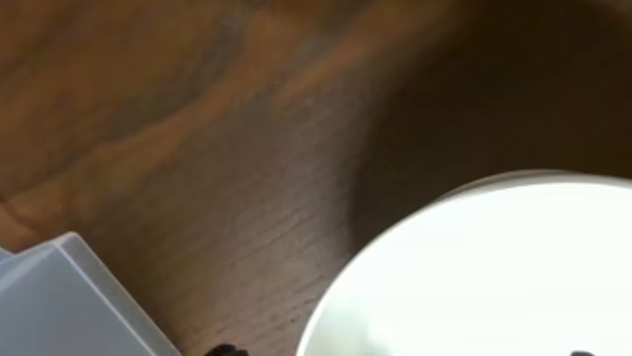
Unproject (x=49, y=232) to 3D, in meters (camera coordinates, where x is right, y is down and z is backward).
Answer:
(-0.080, 0.017, -0.197)

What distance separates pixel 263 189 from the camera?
177 mm

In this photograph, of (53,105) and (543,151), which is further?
(53,105)

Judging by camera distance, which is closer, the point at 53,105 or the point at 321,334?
the point at 321,334

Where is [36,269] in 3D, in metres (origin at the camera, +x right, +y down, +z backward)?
(-0.085, 0.028, -0.200)

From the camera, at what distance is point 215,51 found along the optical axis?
169 mm

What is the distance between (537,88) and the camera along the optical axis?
151 mm

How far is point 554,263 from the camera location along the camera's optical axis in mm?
161

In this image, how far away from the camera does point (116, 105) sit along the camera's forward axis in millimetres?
180

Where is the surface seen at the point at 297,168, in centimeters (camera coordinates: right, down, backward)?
(-0.4, -0.3, -17.3)

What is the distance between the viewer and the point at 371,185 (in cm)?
16.9

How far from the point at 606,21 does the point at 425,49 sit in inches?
1.80

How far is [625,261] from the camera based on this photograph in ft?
0.510

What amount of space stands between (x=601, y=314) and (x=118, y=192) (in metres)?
0.145

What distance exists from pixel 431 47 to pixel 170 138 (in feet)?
0.257

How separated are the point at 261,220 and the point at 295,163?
0.021m

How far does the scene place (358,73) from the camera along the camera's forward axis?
161mm

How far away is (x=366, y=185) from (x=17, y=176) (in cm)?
10.6

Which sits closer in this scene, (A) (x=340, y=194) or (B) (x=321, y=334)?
(B) (x=321, y=334)

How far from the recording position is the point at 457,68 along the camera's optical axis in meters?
0.154

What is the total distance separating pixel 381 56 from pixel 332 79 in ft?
0.047
